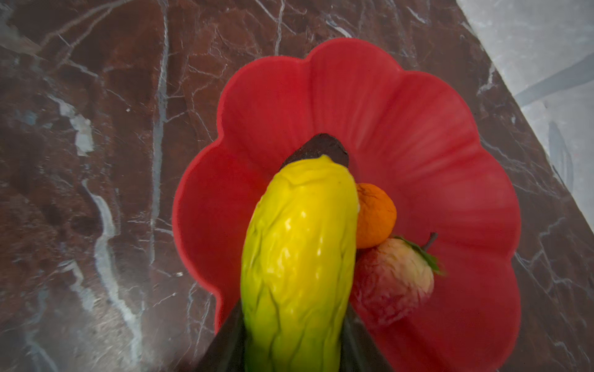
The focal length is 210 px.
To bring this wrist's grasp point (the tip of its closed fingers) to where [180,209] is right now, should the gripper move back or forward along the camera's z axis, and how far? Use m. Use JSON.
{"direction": "forward", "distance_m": 0.026}

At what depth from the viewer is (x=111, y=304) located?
0.477 ft

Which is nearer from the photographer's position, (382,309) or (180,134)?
(382,309)

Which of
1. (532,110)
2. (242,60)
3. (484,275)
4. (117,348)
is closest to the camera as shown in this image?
(117,348)

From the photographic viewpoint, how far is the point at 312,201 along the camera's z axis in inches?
2.82

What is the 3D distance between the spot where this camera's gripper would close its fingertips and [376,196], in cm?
10.0

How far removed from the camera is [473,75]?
10.72 inches

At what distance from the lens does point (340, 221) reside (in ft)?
0.24

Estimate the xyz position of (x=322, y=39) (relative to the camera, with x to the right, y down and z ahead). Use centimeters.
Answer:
(3.7, -15.4, 23.4)

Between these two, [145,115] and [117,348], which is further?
[145,115]

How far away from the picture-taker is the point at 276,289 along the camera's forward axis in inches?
2.70

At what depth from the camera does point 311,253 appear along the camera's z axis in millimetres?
68

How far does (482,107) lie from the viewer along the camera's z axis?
263 mm

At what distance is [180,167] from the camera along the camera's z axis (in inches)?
6.86

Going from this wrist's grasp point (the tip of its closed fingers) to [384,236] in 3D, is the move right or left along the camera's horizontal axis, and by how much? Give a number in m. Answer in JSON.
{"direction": "right", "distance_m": 0.070}

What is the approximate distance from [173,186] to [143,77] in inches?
3.78

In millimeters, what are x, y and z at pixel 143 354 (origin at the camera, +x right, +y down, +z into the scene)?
(-99, 107, 143)

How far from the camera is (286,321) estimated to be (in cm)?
6.7

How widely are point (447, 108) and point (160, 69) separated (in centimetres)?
25.7

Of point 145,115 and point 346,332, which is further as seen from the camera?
point 145,115

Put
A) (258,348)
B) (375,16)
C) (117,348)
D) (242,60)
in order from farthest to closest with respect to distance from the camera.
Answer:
(375,16) > (242,60) > (117,348) > (258,348)

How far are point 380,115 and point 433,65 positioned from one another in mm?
138

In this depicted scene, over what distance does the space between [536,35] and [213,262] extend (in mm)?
450

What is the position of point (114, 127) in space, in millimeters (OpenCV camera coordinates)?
(-142, -45, 170)

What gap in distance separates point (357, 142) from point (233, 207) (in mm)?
135

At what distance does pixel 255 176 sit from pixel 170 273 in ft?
0.30

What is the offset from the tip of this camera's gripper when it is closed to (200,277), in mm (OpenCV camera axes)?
(-47, -4, 20)
